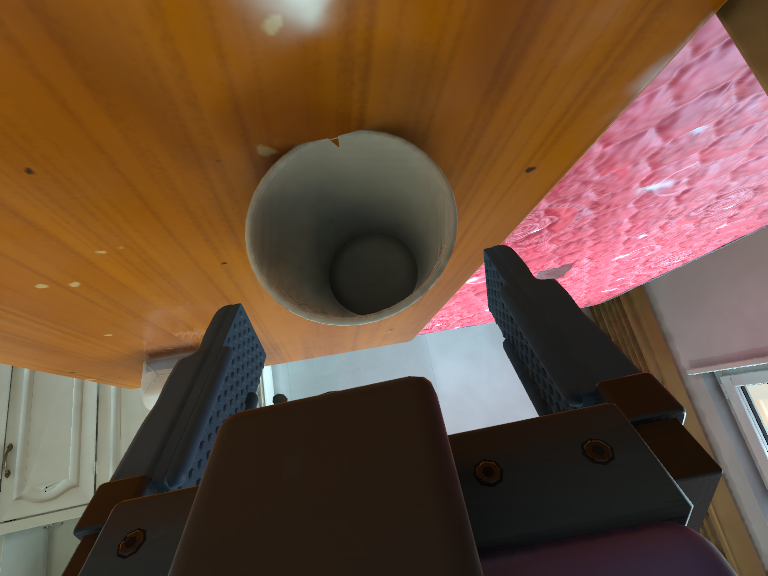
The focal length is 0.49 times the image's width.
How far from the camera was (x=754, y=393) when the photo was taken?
3625 mm

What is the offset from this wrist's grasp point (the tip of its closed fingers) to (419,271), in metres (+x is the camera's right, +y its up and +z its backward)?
(0.025, 0.016, -0.053)

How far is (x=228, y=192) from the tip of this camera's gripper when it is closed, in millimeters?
76

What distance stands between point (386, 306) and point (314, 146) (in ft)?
0.318

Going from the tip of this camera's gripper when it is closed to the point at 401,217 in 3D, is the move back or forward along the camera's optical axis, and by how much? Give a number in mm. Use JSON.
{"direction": "forward", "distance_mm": 38}

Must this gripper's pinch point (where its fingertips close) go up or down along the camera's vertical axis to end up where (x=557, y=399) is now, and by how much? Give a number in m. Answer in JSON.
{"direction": "down", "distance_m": 0.022}

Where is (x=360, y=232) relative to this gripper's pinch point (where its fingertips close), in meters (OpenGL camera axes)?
(-0.007, 0.038, -0.064)

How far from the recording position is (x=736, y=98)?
0.663 meters

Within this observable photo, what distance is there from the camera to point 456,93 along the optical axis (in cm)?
13.8

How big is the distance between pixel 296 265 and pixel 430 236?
0.062 m

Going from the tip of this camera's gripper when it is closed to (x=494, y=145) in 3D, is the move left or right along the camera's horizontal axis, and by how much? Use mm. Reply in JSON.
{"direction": "right", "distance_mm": 54}

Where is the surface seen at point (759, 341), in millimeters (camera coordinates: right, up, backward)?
(1836, -262, -1918)

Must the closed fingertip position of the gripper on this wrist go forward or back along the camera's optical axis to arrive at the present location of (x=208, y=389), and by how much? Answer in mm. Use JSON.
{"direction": "back", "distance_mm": 45}

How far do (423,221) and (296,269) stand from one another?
0.061 m

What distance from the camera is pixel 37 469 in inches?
69.83

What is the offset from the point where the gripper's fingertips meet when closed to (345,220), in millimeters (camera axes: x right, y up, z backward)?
(-14, 42, -46)

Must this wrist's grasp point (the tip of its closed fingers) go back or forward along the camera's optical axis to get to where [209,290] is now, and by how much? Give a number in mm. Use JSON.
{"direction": "forward", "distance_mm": 103}

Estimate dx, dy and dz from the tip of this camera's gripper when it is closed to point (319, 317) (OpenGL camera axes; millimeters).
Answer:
(-16, -3, 25)

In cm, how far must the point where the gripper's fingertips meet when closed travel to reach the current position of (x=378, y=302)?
5.8

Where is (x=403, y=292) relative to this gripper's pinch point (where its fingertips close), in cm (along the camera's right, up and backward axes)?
(1.7, 0.4, -5.8)
